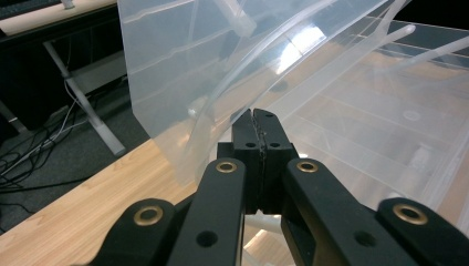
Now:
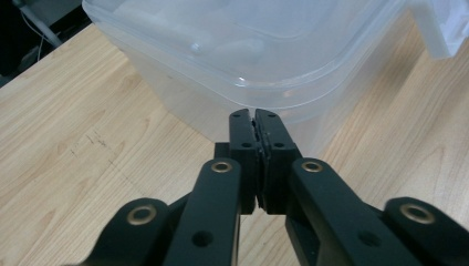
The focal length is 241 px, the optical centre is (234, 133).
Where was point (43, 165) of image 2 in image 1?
out of view
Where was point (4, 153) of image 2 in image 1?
out of view
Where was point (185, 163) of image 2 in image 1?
out of view
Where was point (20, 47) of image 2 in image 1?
[51, 105]
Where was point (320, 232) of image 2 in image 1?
on the gripper
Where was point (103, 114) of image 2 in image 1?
hidden
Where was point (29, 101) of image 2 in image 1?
[90, 216]
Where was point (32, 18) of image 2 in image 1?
[73, 86]
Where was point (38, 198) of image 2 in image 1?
out of view
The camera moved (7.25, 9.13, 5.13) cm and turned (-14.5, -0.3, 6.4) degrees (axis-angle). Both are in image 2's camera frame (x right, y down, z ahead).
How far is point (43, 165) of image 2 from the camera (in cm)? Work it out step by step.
Same point in image 1: out of view, so can't triangulate
Depth ≈ 24.3 cm
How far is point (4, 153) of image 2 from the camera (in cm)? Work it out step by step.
Same point in image 1: out of view, so can't triangulate
Depth ≈ 26.2 cm
